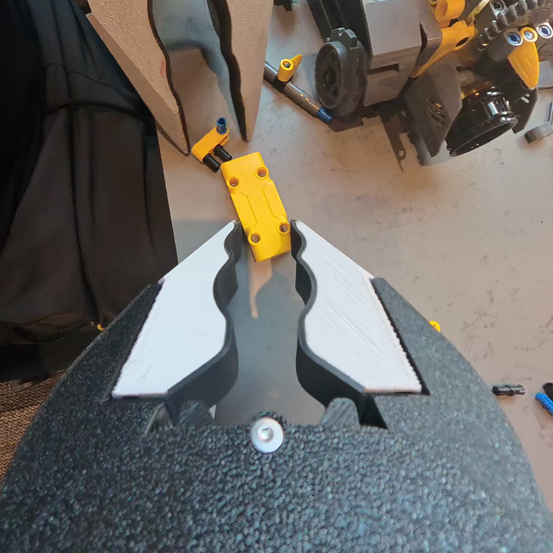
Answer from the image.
The spot at column 491, row 262 has a depth from the camera of 17.6 cm.
The spot at column 54, row 507 lies at roughly 4.5 cm from the camera.
The image puts the spot at column 2, row 228 at a depth of 21.4 cm.
Looking through the camera, the spot at column 312, row 238 is about 11.9 cm away.
